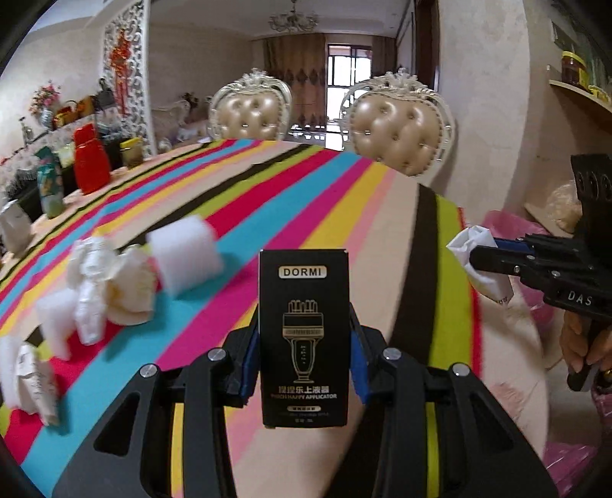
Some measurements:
**Question:** Find a white foam block and give the pixel.
**Answer:** x=184, y=255

**Question:** Looking at this photo, what's the depth of the striped tablecloth @ x=344, y=207?
**Answer:** About 14.7 inches

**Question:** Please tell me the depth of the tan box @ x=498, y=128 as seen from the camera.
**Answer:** I don't see the tan box anywhere in the frame.

**Question:** At which pixel can you see the black DORMI box, and how far away, in inches?
**Answer:** x=304, y=337, 3.6 inches

**Question:** Under 4 inches from the camera, the surface at x=192, y=413? Write 1 for yes and 0 for no.
**Answer:** 1

